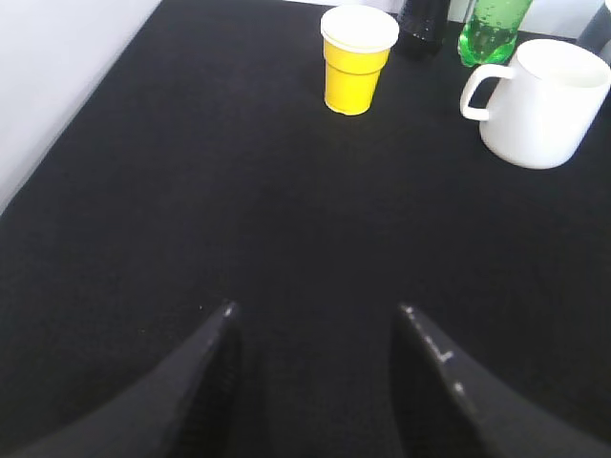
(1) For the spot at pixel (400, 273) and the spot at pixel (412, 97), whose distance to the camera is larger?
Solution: The spot at pixel (412, 97)
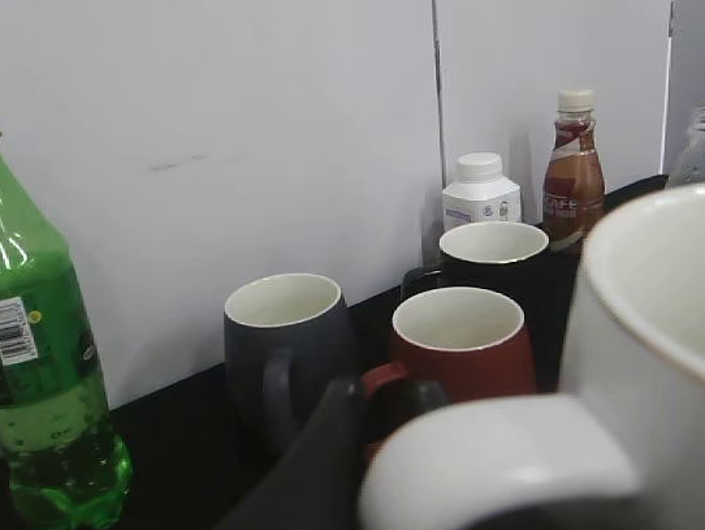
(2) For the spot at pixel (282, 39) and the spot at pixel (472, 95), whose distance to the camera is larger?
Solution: The spot at pixel (472, 95)
